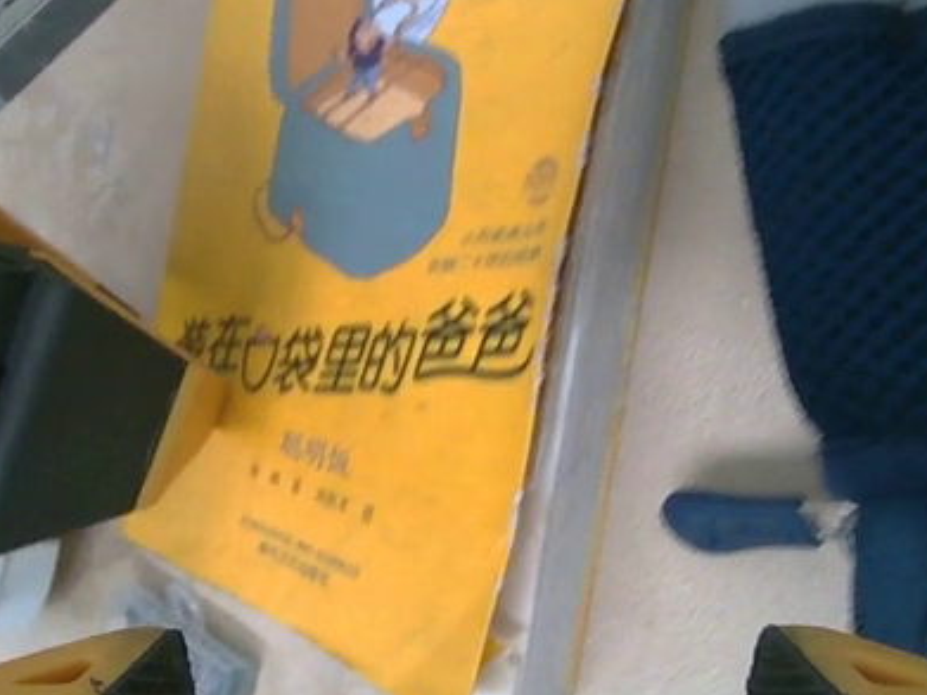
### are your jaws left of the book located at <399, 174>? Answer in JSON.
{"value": false}

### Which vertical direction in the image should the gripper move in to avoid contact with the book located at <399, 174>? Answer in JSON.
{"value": "down"}

